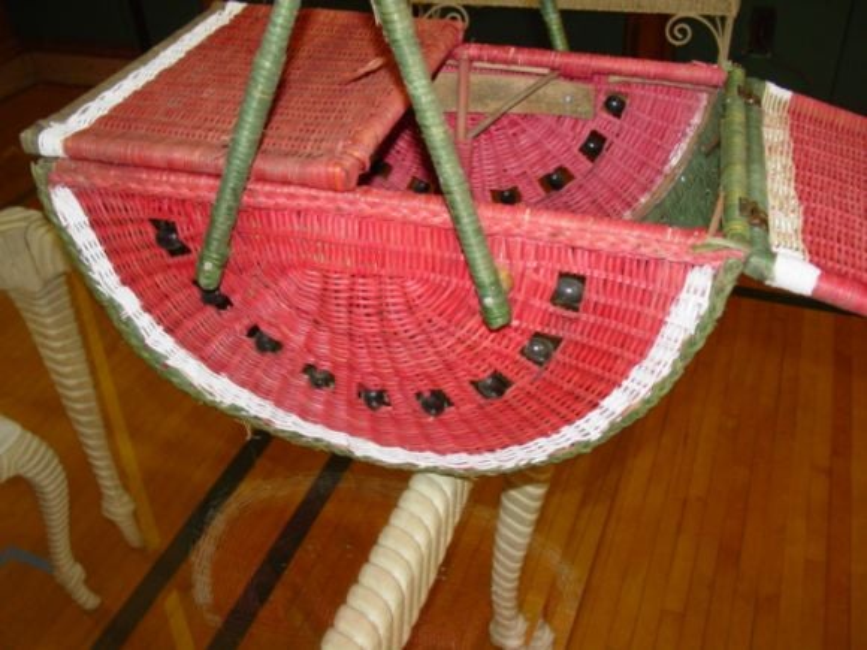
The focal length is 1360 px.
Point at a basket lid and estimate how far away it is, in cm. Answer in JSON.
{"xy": [211, 94], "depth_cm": 90.4}
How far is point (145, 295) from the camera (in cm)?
90.6
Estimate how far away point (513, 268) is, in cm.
81.9
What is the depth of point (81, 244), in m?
0.889
